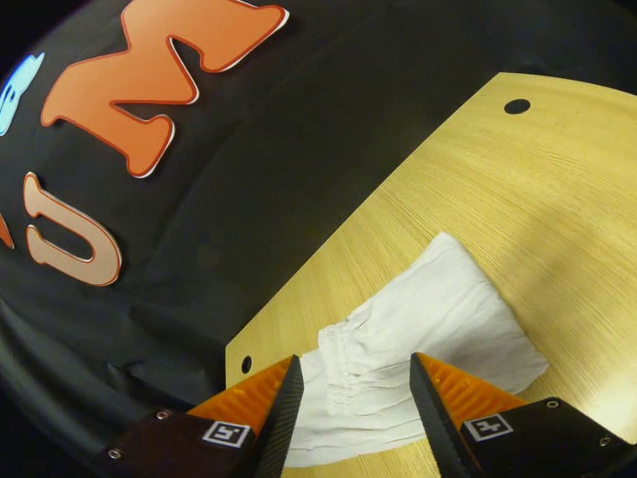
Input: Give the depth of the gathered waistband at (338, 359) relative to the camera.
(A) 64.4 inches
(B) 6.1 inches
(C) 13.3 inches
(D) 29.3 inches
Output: (C) 13.3 inches
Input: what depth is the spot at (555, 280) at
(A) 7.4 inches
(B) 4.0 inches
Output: (A) 7.4 inches
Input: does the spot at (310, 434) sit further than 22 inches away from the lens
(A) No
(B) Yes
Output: (A) No
